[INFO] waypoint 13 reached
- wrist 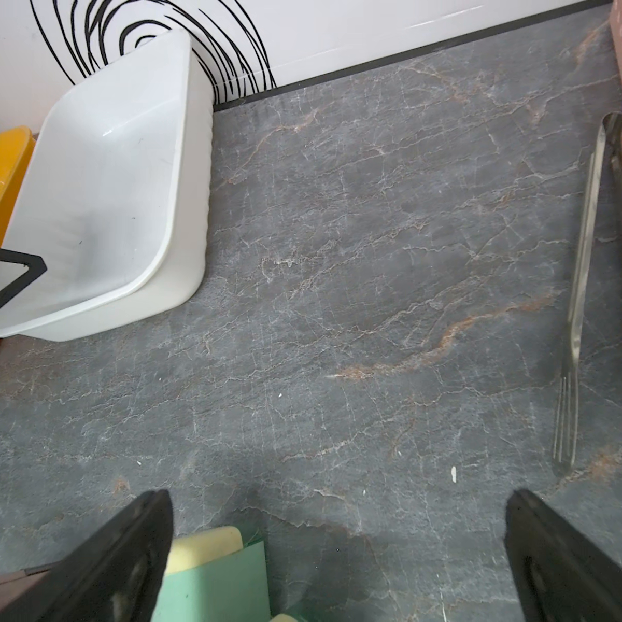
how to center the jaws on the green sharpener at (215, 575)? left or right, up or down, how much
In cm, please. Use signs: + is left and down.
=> [6.9, 12.3]
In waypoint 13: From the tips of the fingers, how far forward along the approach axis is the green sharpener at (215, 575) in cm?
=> 4.8
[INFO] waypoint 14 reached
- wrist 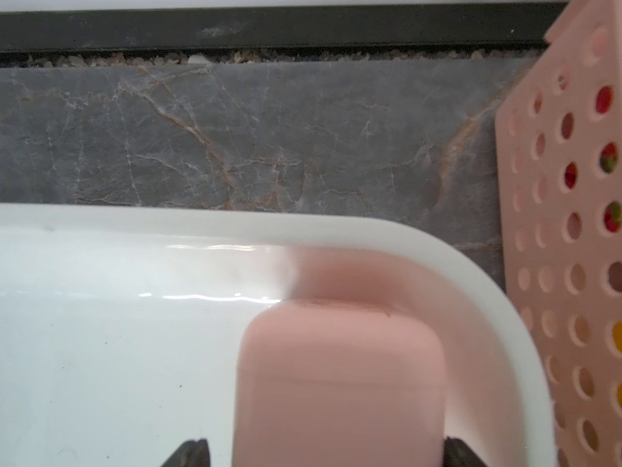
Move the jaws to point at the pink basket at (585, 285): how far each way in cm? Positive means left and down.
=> [-7.9, -3.5]
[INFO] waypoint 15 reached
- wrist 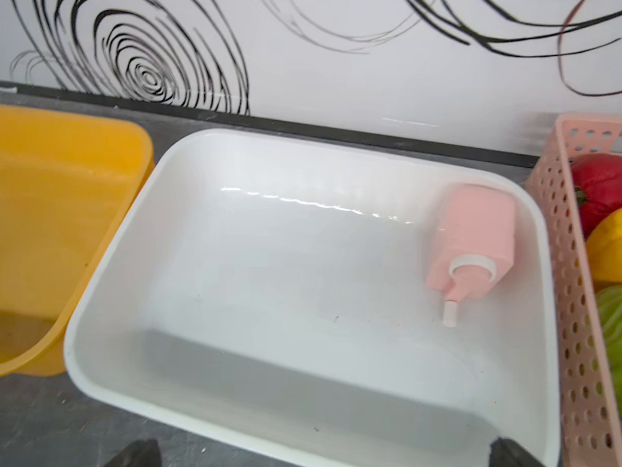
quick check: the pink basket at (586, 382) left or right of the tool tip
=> right
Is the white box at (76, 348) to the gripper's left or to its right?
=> left
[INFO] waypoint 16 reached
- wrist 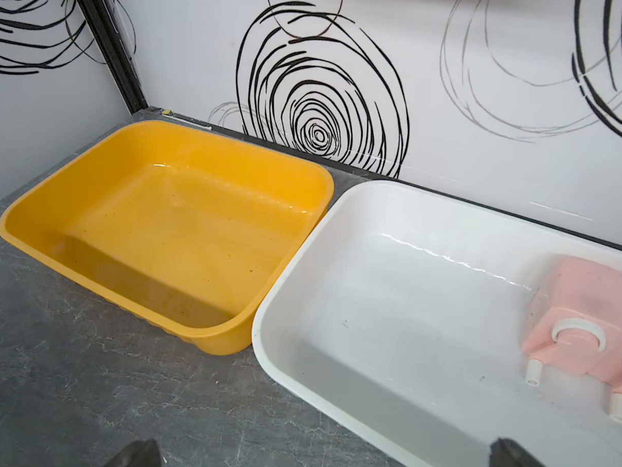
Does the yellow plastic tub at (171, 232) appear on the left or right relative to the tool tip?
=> left
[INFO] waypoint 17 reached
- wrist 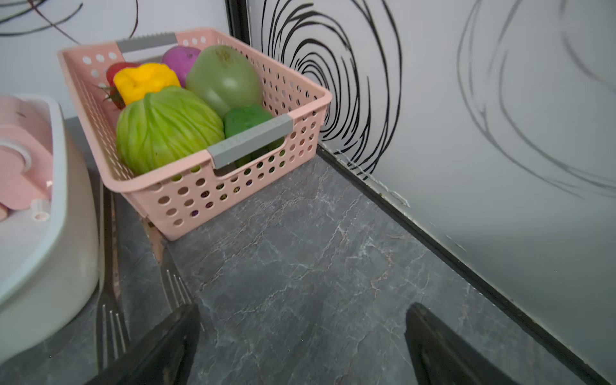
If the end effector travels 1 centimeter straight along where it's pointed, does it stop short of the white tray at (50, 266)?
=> yep
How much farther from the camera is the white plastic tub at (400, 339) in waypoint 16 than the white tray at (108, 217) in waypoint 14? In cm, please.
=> 25.6
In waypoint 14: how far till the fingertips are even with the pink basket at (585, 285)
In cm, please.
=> 2.8
